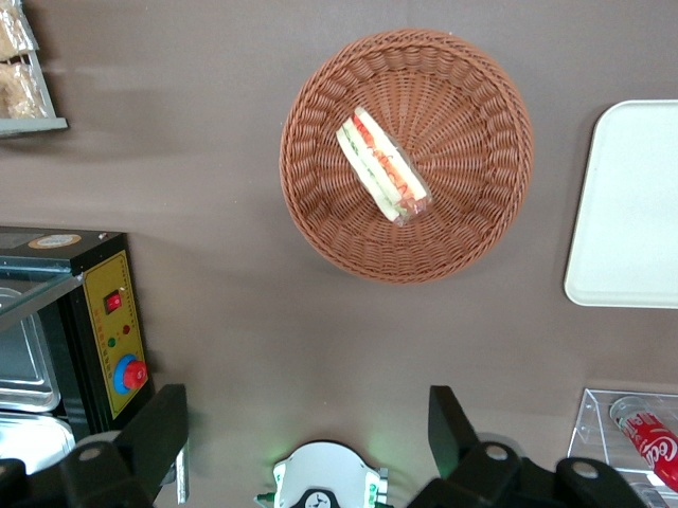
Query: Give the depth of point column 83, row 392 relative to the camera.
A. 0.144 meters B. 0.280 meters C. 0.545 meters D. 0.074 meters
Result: C.
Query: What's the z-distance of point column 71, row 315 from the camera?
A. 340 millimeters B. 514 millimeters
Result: B.
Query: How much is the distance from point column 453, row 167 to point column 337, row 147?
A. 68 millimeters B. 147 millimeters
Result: B.
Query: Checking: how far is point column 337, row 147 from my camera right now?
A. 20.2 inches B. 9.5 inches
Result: A.
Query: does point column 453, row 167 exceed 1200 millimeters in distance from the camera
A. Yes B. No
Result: B.
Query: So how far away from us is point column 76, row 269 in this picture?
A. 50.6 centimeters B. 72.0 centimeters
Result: A.
